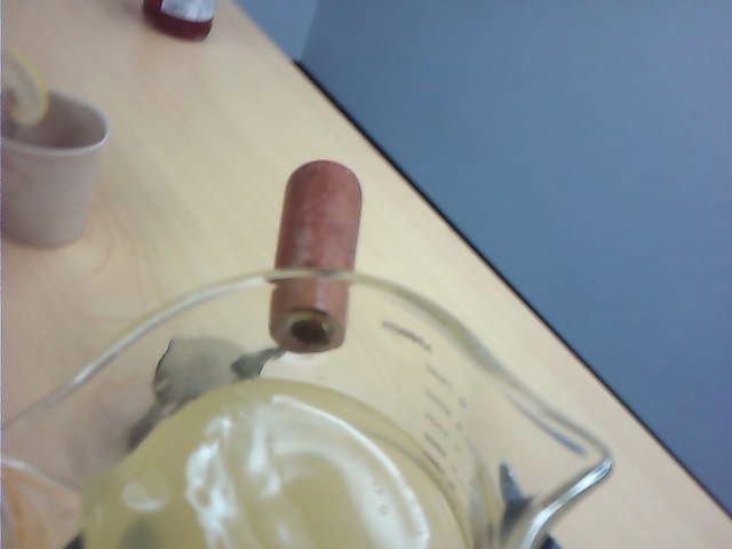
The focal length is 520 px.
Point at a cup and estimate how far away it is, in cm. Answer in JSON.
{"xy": [52, 154], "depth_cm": 32.1}
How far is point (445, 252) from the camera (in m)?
0.59
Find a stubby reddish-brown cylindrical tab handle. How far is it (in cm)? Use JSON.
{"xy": [321, 211], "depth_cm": 10.8}
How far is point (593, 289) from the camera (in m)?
1.52
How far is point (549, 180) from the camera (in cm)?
151.2
